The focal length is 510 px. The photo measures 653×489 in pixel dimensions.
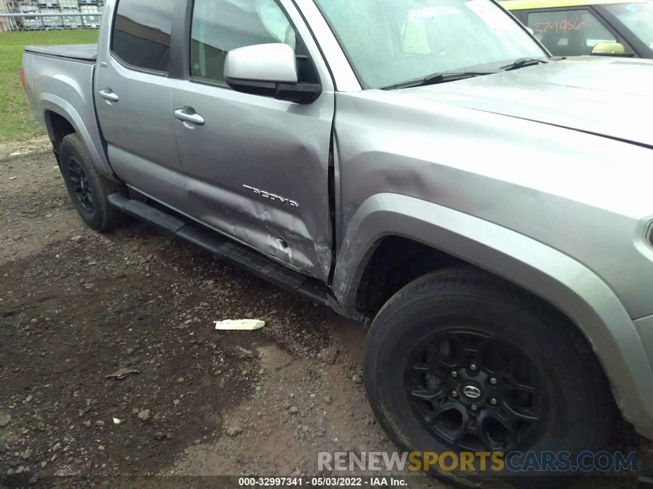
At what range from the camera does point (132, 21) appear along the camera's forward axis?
126 inches

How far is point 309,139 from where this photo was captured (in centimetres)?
205

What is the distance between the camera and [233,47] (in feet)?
8.25

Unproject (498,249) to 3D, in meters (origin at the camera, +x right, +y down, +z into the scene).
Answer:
(0.49, 0.01, 1.47)

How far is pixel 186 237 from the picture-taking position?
3094mm

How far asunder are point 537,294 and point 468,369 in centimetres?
47

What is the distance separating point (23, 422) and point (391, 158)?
2.09m

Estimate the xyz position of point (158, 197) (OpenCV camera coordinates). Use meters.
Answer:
(-1.07, -0.30, 3.28)

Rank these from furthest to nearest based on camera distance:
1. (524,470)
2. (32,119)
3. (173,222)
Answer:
(32,119)
(173,222)
(524,470)

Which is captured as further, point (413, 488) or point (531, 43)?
point (531, 43)

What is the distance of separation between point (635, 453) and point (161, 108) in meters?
2.67

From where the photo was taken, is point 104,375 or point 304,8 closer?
point 304,8

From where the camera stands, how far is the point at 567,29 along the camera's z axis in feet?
16.4

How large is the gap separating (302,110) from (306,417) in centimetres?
138

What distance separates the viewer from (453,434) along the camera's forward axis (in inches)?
74.7

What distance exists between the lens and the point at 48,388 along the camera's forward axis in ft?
8.54

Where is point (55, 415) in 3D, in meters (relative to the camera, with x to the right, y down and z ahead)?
(-1.29, 0.81, 2.43)

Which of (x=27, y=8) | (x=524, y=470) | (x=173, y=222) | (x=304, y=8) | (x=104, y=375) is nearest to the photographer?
(x=524, y=470)

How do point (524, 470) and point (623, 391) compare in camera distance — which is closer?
point (623, 391)

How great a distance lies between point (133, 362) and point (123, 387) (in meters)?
0.20

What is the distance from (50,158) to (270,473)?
6039mm

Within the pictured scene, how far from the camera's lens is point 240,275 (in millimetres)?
3531

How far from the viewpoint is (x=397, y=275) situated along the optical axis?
217cm
